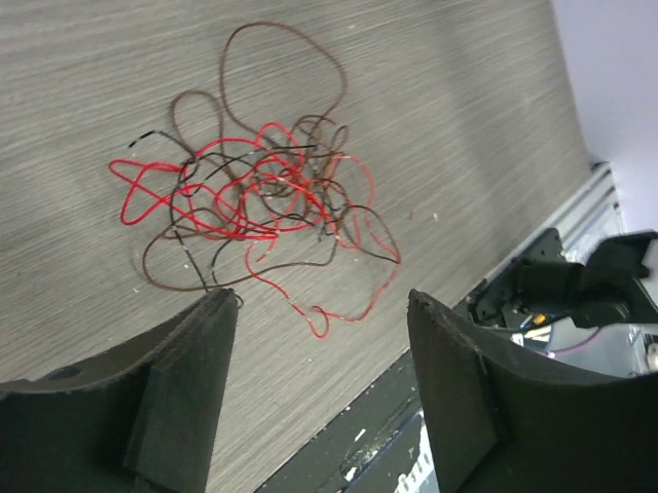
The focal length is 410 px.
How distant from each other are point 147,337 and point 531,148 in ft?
1.77

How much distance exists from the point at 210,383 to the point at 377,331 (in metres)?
0.27

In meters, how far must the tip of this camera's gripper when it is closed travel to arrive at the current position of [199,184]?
0.17

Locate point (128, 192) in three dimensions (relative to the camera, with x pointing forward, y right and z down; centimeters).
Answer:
(25.0, -12.6, -3.5)

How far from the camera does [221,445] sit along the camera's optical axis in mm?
283

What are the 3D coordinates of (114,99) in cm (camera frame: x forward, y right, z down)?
(24.6, -13.2, -9.2)

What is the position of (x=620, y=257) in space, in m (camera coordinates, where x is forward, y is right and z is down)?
(0.384, 0.280, 0.008)

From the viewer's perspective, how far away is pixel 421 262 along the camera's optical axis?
0.40m

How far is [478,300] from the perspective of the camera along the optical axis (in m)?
0.44

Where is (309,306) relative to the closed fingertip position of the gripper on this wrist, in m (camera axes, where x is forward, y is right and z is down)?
(0.176, -0.013, 0.028)

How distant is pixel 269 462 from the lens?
0.30 m

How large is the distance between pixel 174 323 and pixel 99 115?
19.5 centimetres

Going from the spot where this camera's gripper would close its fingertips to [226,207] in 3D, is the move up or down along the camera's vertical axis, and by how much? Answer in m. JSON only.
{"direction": "up", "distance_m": 0.047}

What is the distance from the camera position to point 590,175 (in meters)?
0.62

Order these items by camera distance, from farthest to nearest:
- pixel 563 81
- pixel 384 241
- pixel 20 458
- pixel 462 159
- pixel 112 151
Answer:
pixel 563 81
pixel 462 159
pixel 384 241
pixel 112 151
pixel 20 458

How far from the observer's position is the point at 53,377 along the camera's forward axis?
69 mm

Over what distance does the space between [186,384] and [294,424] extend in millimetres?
247

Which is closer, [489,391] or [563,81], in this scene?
[489,391]

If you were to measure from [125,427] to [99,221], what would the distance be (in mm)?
209

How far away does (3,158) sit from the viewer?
0.22 meters

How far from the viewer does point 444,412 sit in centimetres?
10.3

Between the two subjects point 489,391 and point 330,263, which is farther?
point 330,263

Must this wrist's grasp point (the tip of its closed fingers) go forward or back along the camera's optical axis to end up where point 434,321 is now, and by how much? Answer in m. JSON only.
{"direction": "back", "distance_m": 0.037}

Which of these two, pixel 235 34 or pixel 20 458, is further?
pixel 235 34

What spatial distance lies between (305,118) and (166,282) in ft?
0.54

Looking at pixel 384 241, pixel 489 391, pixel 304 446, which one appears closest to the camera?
pixel 489 391

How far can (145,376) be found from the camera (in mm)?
73
